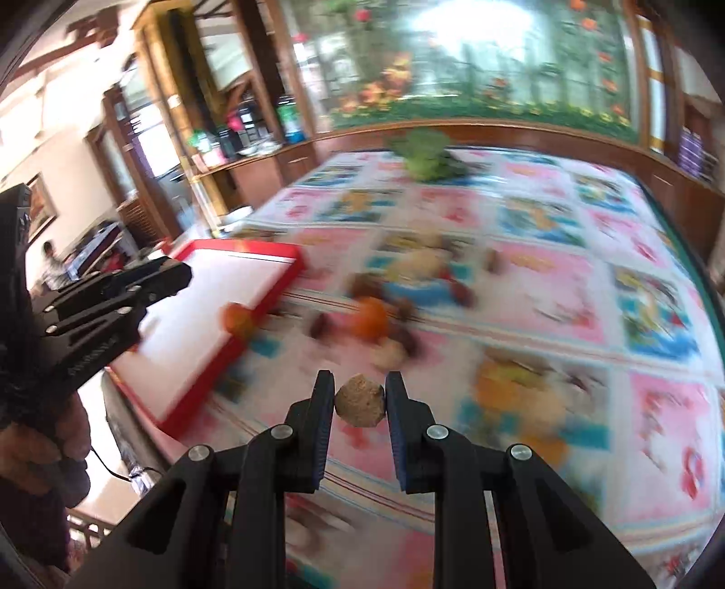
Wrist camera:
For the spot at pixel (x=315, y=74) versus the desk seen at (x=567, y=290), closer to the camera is the desk seen at (x=567, y=290).
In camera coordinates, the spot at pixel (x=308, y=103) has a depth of 47.9 inches.
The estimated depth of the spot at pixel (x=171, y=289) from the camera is 5.1 inches.
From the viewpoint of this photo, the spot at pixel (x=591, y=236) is 10.2 inches away.
